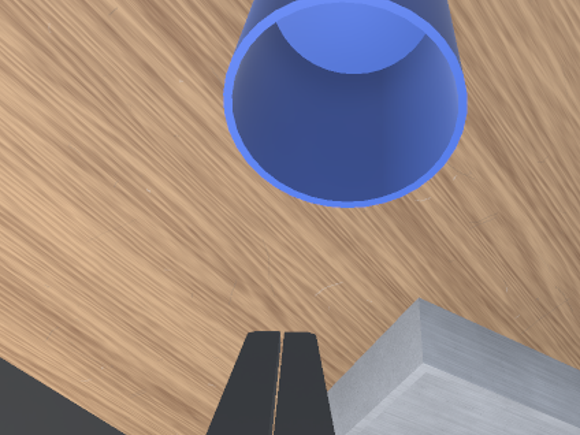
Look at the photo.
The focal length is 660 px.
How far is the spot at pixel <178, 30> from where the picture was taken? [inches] 13.0 inches, roughly.
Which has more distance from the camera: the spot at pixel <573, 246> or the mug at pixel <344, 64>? That would be the spot at pixel <573, 246>.
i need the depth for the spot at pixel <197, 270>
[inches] The camera is 17.1 inches from the spot at pixel <197, 270>.
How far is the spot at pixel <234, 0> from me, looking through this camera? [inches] 12.5 inches, roughly.
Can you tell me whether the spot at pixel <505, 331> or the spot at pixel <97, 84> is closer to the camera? The spot at pixel <97, 84>, by the look of it.
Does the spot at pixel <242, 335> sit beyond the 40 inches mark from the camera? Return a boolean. False
